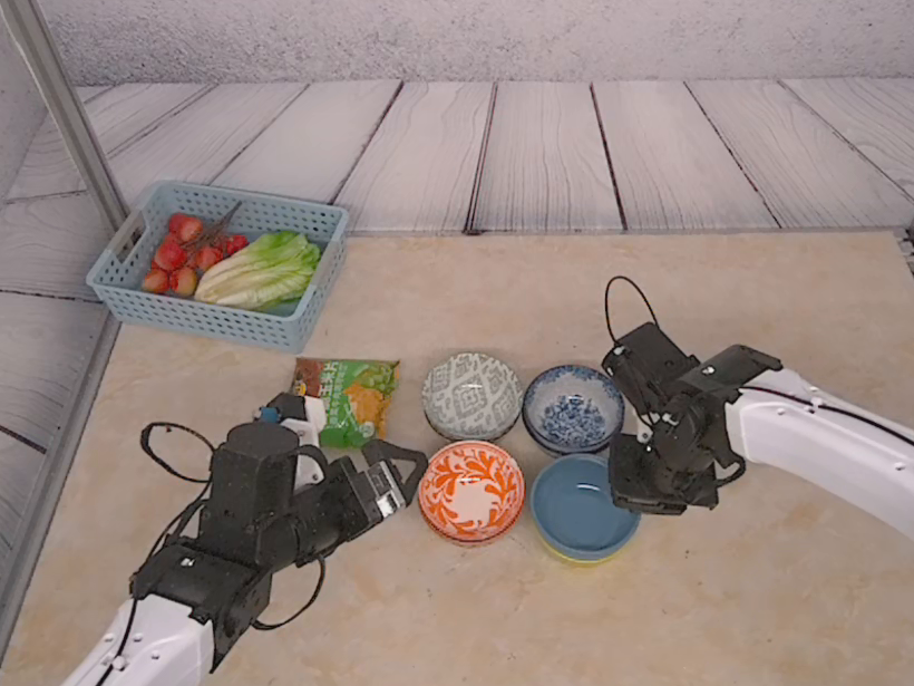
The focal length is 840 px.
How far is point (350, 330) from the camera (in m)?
1.133
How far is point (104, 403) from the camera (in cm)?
105.9
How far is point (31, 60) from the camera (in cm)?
101.5
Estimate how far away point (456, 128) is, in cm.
113.7
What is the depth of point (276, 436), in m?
0.668
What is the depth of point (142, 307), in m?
1.094
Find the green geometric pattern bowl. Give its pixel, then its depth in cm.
(470, 397), 102.0 cm
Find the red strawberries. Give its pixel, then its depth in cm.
(190, 247), 116.3 cm
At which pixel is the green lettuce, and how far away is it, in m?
(274, 273), 1.108 m
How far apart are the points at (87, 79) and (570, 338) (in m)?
0.704
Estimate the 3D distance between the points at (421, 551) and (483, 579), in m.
0.073
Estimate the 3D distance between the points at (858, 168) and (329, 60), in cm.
74.5
